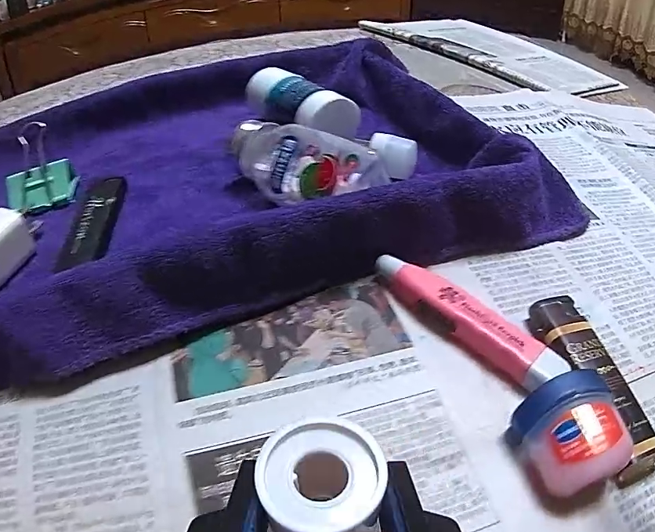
Prompt: how far is point column 243, row 454 from point column 449, row 465 in real life
Give it in inches. Answer in a sentence.
Response: I get 2.6 inches.

Prompt: Would you say point column 591, row 249 is behind point column 224, row 319, depth-wise, from the camera's view? (Y/N)
Response: Y

Prompt: Which one is closer to the lens, point column 620, row 292 or point column 502, row 19, in this image? Answer in a sentence.
Response: The nearer one is point column 620, row 292.

